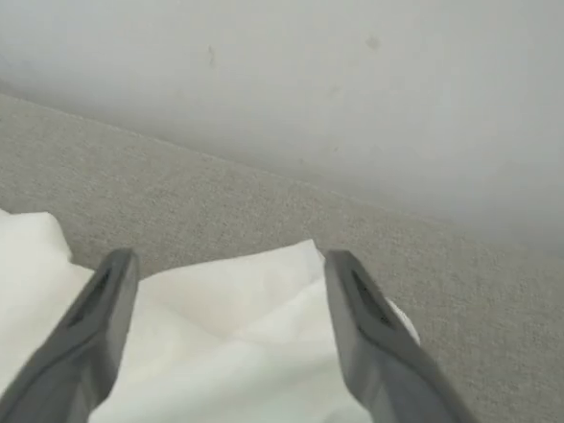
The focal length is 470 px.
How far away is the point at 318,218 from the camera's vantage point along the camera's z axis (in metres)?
0.305

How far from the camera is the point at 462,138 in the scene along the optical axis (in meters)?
0.381

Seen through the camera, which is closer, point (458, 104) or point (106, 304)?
point (106, 304)

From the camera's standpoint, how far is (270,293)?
246 millimetres

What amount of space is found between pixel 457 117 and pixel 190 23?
218 millimetres

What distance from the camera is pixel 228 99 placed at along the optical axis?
1.365ft

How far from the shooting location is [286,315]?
23.4 centimetres

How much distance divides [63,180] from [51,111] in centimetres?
7.7

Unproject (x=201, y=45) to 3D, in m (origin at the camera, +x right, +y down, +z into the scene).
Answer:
(-0.066, -0.136, 0.382)

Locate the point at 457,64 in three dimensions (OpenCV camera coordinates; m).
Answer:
(0.120, -0.102, 0.337)

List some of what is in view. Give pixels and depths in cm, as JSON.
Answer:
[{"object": "wall", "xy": [294, 3], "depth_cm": 33.5}]

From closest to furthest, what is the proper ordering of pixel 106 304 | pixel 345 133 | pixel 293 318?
pixel 106 304, pixel 293 318, pixel 345 133

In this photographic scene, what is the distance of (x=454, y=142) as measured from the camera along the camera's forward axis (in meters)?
0.387

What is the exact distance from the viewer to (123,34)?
1.293 ft

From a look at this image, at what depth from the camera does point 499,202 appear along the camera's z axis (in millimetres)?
419

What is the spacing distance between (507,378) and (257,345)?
0.135 meters

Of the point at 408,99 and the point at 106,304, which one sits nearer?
the point at 106,304

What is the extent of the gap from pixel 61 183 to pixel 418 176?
0.947ft
